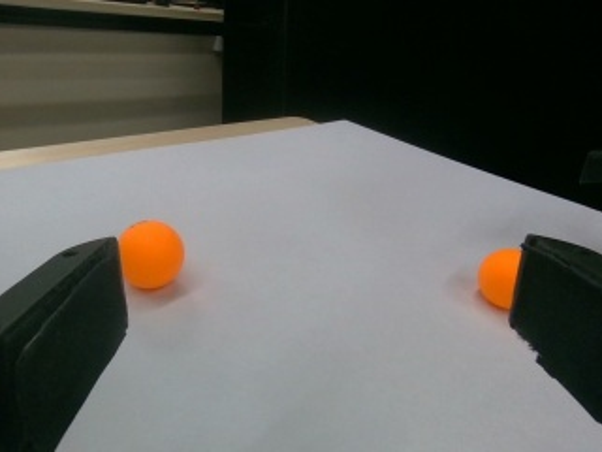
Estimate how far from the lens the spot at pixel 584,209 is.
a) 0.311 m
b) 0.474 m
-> b)
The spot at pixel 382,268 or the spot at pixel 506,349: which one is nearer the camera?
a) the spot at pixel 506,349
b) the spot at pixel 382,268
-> a)
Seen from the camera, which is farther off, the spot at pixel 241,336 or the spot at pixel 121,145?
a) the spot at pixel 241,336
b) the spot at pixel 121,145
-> b)
